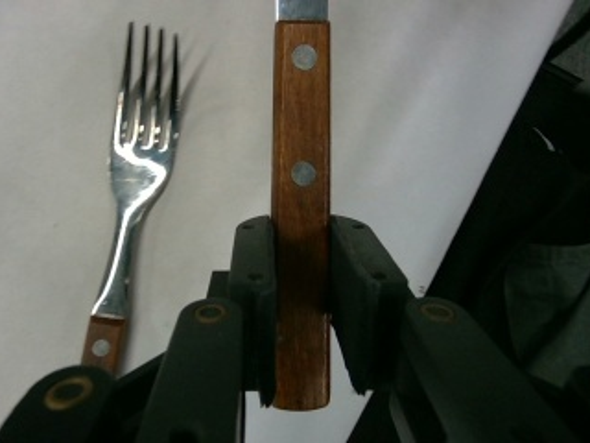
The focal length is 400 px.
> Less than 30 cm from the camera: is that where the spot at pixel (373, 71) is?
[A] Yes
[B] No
[A]
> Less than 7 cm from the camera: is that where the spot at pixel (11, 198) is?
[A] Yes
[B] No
[B]
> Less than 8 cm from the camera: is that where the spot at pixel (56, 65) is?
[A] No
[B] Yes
[A]
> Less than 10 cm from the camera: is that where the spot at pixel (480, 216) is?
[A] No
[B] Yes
[A]
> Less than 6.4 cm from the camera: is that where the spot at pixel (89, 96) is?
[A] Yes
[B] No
[B]
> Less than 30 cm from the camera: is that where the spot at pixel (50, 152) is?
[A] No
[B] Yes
[B]
